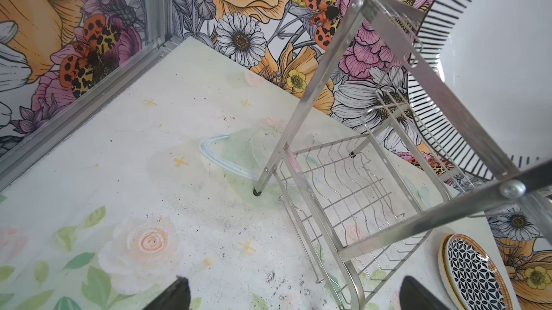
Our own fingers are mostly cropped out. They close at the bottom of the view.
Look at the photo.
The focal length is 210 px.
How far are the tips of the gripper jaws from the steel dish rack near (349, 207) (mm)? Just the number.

434

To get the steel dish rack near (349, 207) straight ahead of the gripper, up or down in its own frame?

down

